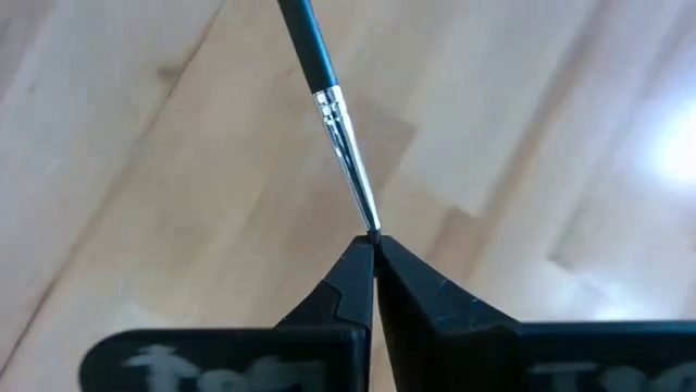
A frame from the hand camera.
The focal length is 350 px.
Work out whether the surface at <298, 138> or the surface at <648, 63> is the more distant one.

surface at <648, 63>

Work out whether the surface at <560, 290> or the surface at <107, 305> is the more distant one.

surface at <560, 290>

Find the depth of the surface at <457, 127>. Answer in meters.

0.154

